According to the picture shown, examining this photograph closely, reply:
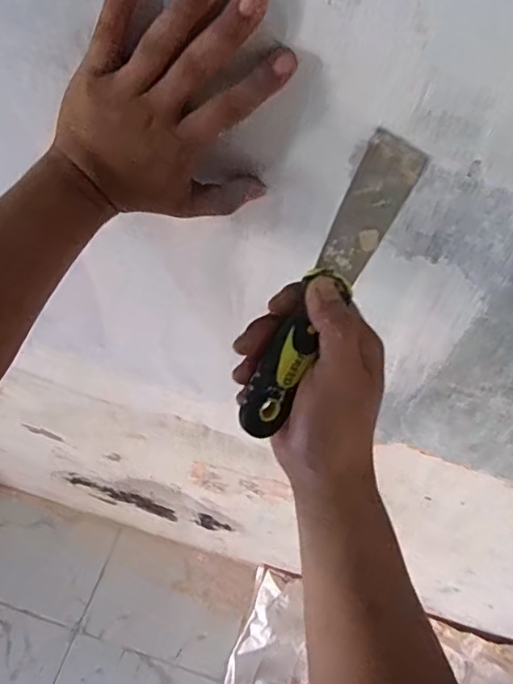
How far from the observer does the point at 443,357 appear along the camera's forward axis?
1.577 feet

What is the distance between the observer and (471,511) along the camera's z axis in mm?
749

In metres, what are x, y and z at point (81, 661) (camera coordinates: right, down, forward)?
(-0.423, 0.775, 1.302)

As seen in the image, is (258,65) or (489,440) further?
(489,440)

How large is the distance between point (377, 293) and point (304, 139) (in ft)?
0.476

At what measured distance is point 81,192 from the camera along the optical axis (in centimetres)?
35.7

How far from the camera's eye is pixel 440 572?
1010 mm

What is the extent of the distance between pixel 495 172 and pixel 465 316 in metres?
0.135

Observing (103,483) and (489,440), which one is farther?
(103,483)

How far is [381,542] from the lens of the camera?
0.347 metres

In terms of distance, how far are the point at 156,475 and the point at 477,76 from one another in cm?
90.6

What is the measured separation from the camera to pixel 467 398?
20.59 inches

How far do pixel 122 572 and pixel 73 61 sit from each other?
4.388 feet

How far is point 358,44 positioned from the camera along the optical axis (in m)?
0.285

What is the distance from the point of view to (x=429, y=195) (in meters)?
0.348

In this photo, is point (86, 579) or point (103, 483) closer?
point (103, 483)

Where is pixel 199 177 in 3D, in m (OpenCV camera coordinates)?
(-0.038, -0.111, 0.366)

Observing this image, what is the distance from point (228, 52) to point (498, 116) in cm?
15.1

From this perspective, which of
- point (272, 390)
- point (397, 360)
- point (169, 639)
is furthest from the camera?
point (169, 639)

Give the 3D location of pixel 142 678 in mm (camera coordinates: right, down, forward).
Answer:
(-272, 804, 1283)

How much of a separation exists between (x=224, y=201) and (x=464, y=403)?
316 mm

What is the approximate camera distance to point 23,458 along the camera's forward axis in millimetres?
1452

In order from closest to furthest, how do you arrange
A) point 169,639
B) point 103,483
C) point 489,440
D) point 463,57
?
1. point 463,57
2. point 489,440
3. point 103,483
4. point 169,639
